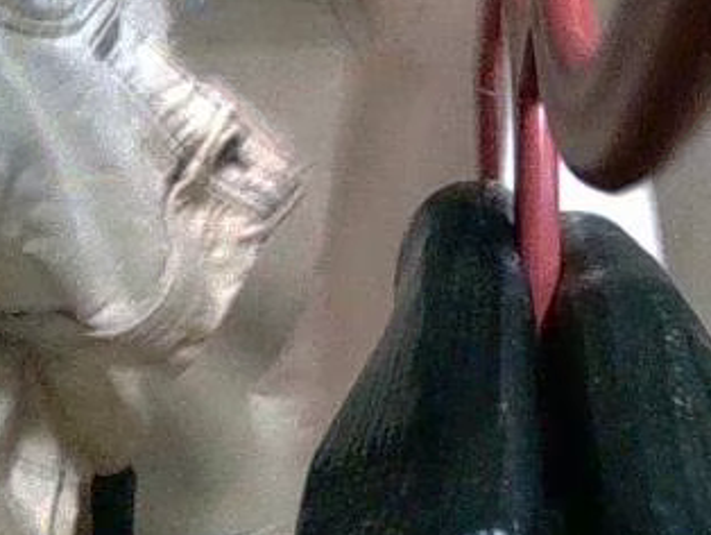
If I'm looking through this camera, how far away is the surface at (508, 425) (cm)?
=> 6.2 centimetres
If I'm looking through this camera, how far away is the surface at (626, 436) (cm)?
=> 6.1 centimetres
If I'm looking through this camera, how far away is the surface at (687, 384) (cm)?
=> 6.4 centimetres
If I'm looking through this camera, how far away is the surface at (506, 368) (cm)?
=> 6.6 centimetres
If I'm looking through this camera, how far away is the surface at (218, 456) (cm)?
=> 88.5 centimetres
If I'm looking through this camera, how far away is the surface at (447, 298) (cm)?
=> 7.1 centimetres
